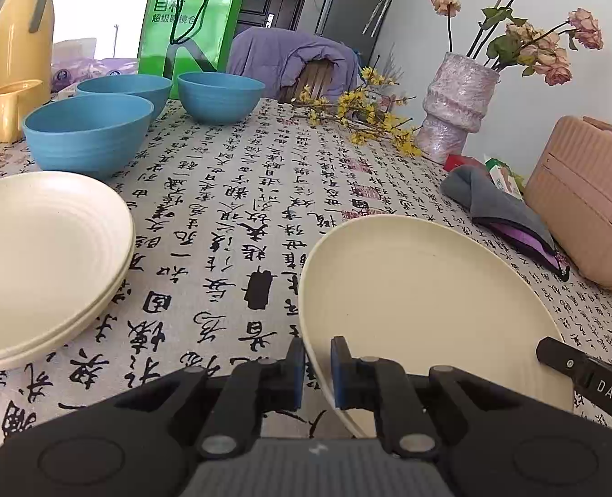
What distance separates the purple vase at pixel 455,106 from the camera?
About 23.5 inches
In this picture, how far from the camera is the cream plate at pixel 423,305?
About 8.7 inches
What is the Euclidean distance between the green bag at pixel 187,24 and the cream plate at pixel 423,305?
About 25.5 inches
